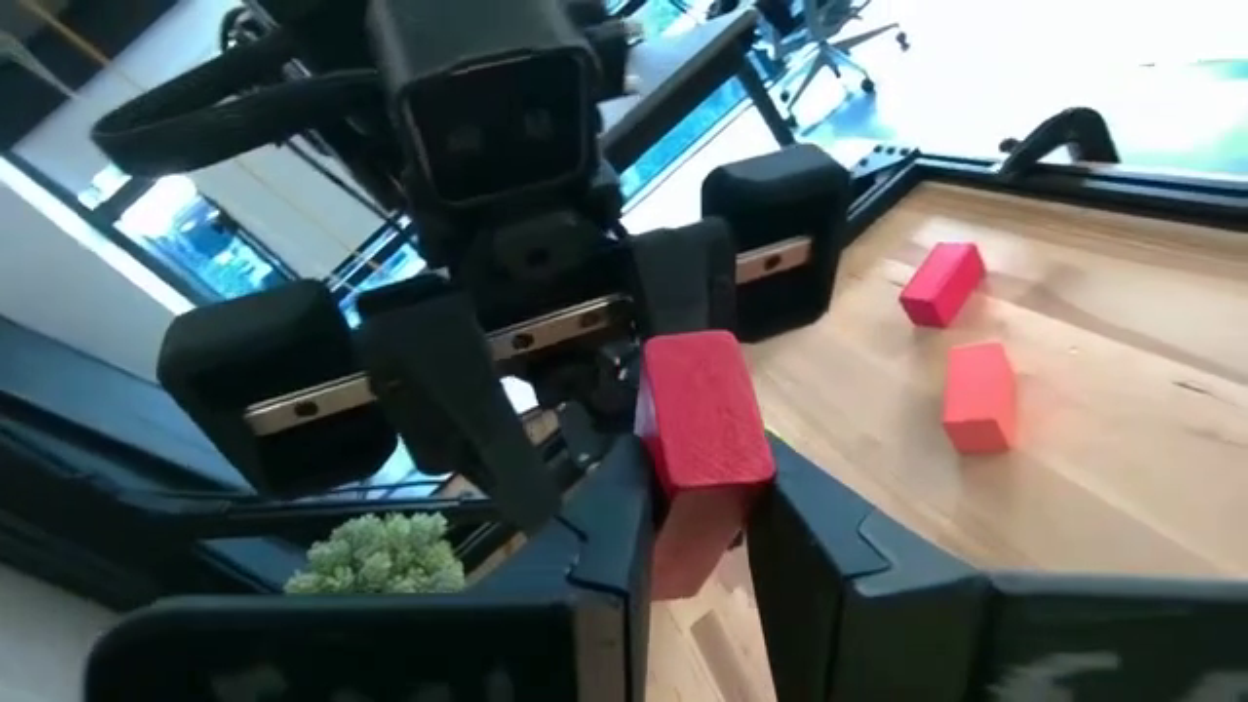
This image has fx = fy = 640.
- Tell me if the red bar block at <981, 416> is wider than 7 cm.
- no
